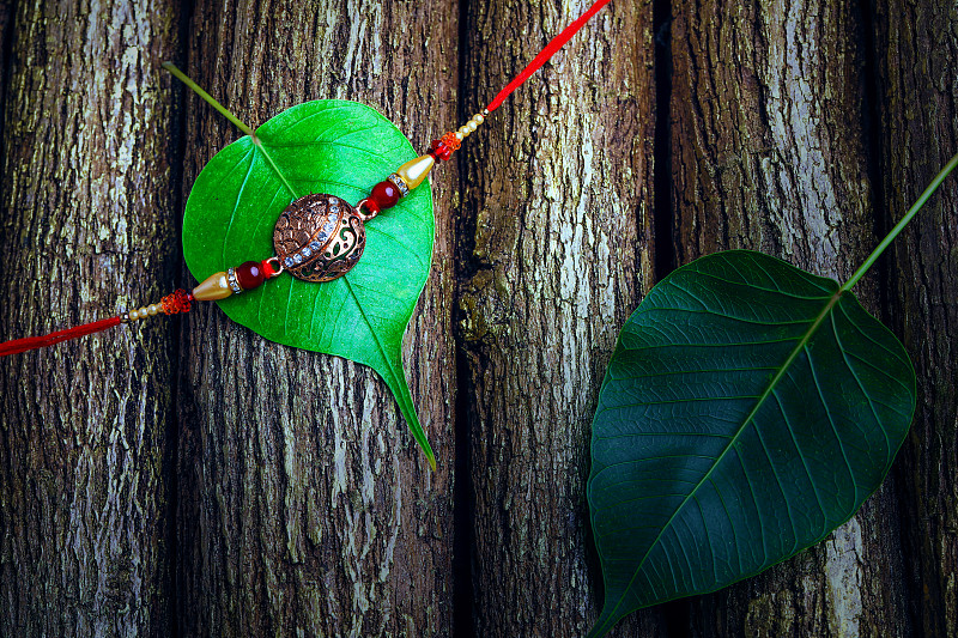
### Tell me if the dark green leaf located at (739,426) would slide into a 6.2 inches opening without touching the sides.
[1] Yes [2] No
1

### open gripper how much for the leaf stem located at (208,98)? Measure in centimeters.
0.2 centimeters

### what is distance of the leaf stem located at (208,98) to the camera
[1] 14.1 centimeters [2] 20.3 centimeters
2

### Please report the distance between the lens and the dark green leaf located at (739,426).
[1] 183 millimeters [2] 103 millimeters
1

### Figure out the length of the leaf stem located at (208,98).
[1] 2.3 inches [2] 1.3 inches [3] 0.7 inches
2

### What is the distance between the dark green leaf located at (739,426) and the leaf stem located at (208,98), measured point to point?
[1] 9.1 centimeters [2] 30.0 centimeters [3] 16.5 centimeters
3

